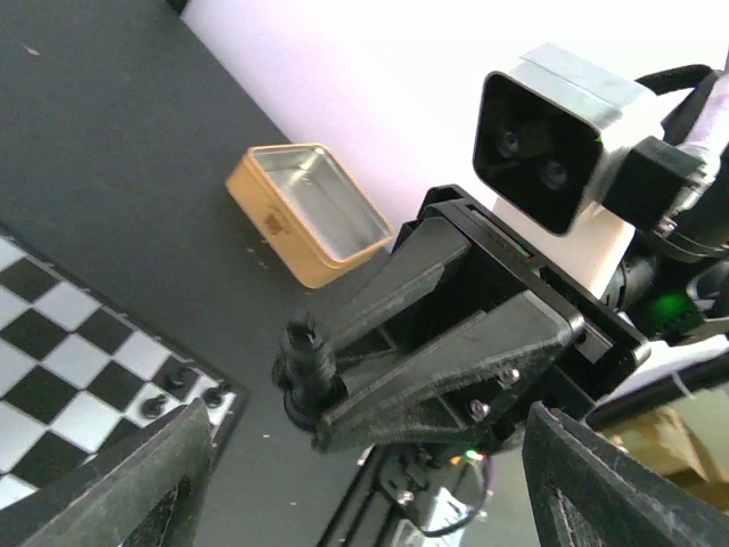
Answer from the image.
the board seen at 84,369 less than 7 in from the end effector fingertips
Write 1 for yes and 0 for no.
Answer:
0
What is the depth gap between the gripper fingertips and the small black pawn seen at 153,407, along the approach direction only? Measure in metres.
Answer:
0.176 m
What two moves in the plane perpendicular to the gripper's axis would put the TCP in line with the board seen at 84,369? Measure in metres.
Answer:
Left by 0.201 m; down by 0.123 m
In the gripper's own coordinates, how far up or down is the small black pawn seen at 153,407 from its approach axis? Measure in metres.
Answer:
Down by 0.154 m
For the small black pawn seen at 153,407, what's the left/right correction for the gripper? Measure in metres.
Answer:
Left by 0.158 m
